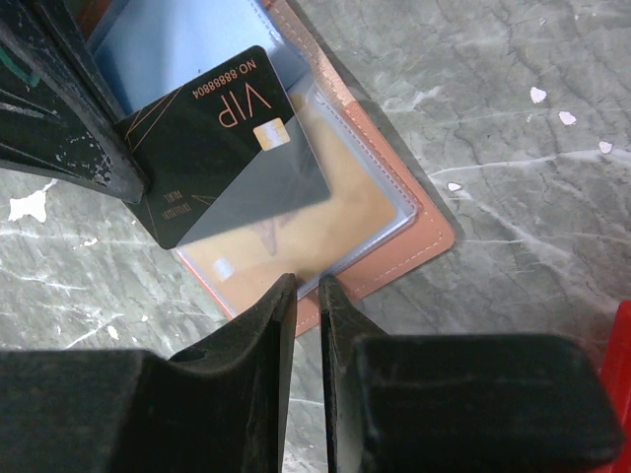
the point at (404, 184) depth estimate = 133 mm
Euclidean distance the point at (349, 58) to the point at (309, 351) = 117 mm
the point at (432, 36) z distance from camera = 118 mm
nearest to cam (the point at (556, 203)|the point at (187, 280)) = The point at (556, 203)
